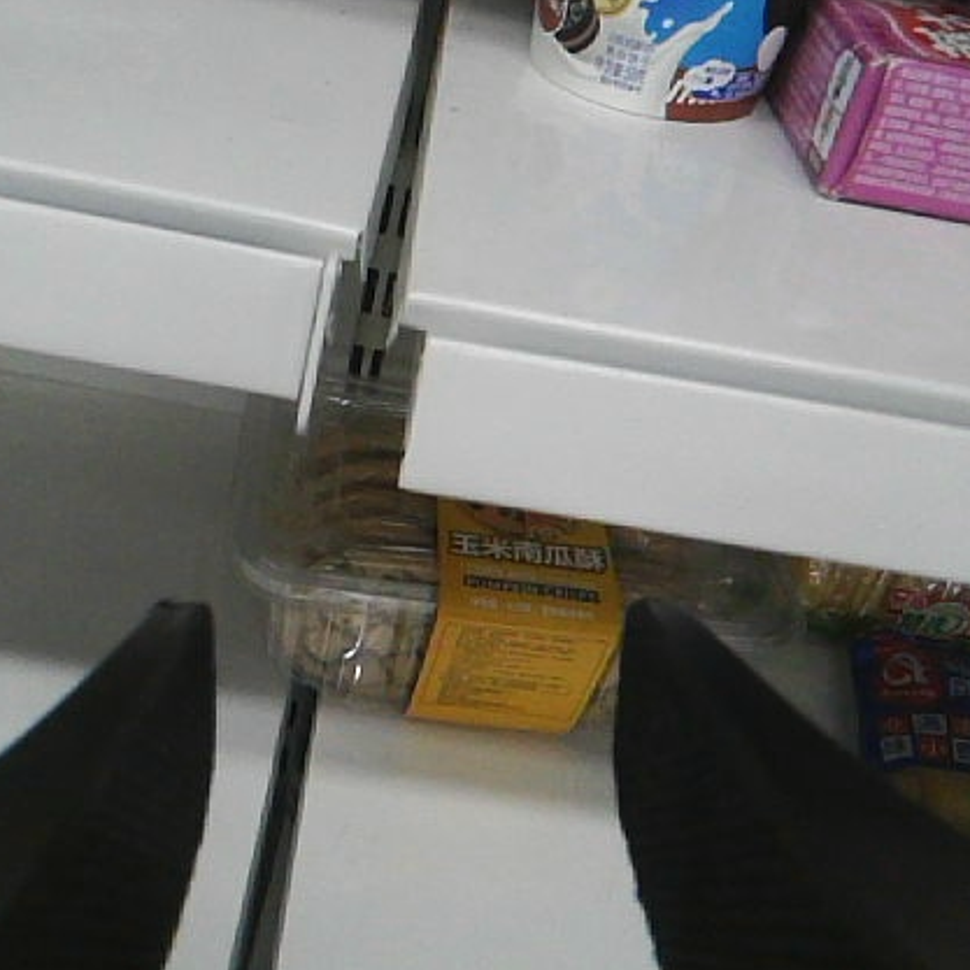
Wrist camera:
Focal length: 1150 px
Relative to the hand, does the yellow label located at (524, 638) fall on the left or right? right
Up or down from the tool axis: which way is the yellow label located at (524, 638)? down
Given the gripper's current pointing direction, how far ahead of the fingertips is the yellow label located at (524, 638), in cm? 28.3 centimeters
